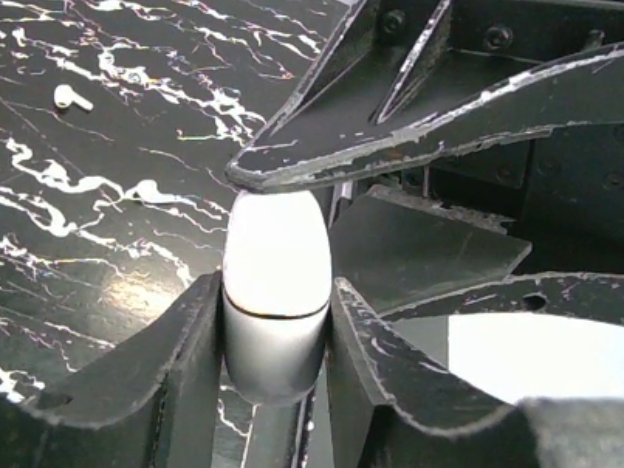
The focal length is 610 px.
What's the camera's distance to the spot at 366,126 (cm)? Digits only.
14.3

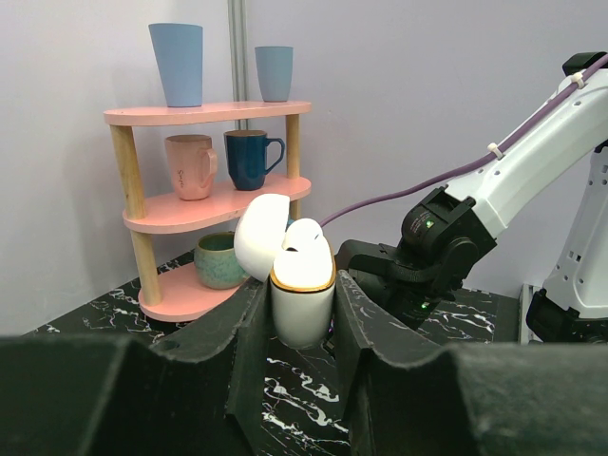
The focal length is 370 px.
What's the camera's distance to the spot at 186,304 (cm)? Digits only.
66.5

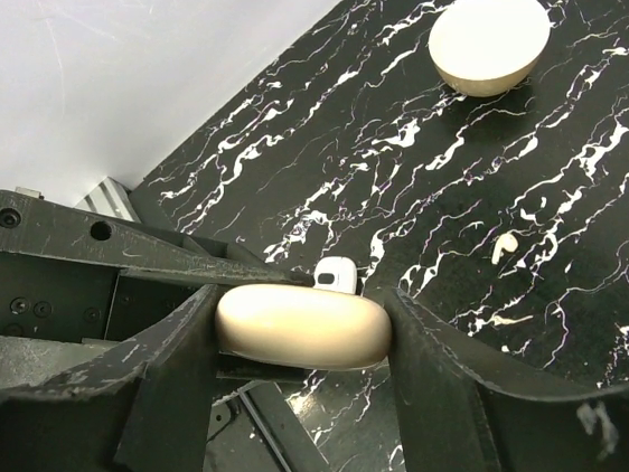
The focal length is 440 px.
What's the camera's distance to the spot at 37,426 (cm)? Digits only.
4.7

